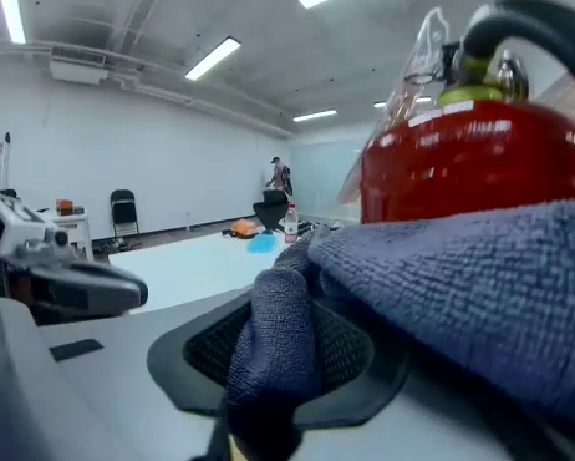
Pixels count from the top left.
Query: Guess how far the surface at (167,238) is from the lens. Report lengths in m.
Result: 3.384 m
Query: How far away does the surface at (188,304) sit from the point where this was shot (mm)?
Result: 480 mm
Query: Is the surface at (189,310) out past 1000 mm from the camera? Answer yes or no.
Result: no
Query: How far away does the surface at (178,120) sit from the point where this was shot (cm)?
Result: 330.6 cm
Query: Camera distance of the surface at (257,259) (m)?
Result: 0.815 m
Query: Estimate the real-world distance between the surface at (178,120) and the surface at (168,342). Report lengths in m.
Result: 4.676 m
